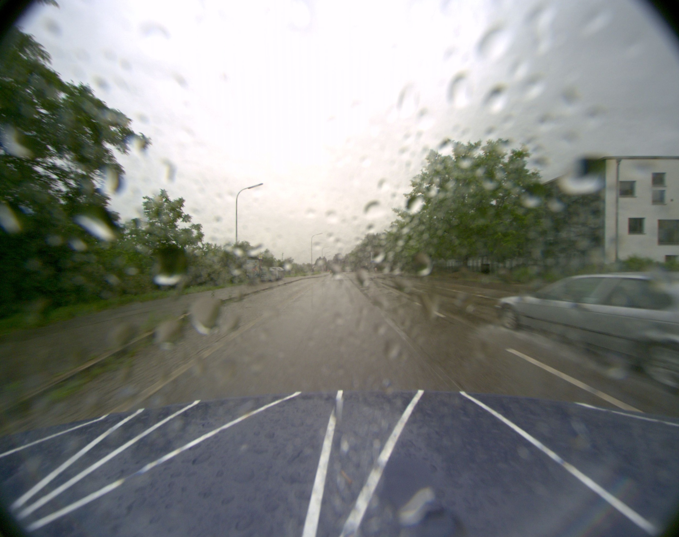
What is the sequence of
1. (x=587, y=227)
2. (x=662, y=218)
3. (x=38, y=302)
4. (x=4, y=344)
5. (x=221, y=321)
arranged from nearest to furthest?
1. (x=4, y=344)
2. (x=221, y=321)
3. (x=38, y=302)
4. (x=662, y=218)
5. (x=587, y=227)

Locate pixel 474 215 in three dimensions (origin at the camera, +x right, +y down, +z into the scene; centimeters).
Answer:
(1204, -497, 2144)

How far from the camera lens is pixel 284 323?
23.8ft

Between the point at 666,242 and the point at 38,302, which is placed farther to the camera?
the point at 666,242

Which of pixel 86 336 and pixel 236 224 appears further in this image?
pixel 236 224

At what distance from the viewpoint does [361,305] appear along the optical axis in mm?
10600

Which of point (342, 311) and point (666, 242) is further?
point (666, 242)

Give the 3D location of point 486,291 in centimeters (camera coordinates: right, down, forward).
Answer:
(883, 123, 1448)

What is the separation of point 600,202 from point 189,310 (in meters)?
30.9

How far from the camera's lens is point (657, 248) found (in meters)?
19.7

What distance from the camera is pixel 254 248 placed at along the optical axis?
109ft

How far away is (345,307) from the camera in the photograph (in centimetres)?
999

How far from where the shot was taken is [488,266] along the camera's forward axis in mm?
30993

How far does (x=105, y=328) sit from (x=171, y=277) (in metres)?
13.9

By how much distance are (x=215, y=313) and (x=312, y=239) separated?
42.0 m

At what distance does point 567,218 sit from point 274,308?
2887 cm

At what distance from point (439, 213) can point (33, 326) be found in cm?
2859

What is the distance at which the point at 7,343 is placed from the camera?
502 centimetres

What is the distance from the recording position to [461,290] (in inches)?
606

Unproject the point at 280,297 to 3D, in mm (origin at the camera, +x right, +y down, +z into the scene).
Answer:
(-3593, 1536, 14170)

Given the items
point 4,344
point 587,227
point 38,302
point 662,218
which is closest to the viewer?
point 4,344

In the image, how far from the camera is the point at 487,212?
26.4m

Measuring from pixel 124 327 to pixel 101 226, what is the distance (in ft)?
20.6
